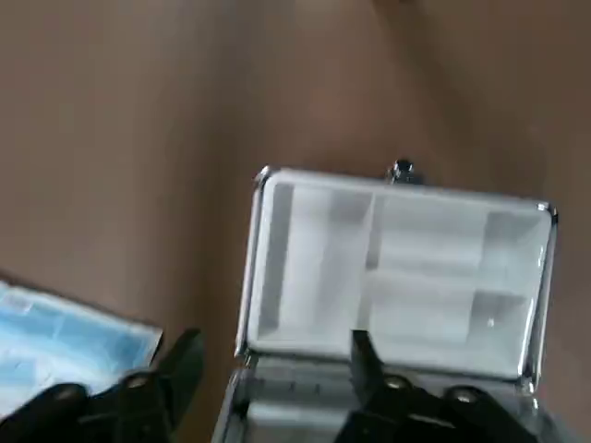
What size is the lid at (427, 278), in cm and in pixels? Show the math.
Physical size ~ 21.3 cm
Edges: (254, 258), (540, 292)
Size in pixels = sqrt((540 - 254)**2 + (292 - 258)**2) = 288 px
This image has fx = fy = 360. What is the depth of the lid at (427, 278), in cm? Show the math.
Distance from the camera = focal length * physical size / size in pixels = 360 * 21.3 / 288 = 26.6 cm
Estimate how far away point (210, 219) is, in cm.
41.3
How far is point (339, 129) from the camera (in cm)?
41.2
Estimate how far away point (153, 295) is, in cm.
41.4
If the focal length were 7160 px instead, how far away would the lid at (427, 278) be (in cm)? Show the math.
Distance from the camera = focal length * physical size / size in pixels = 7160 * 21.3 / 288 = 529.5 cm
